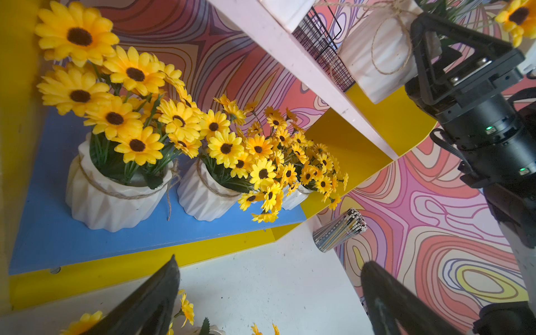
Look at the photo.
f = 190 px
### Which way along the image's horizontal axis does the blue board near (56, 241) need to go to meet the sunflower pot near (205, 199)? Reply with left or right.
Right.

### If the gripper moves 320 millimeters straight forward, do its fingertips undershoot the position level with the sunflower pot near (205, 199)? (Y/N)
N.

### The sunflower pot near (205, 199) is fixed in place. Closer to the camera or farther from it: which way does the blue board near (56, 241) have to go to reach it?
Farther.

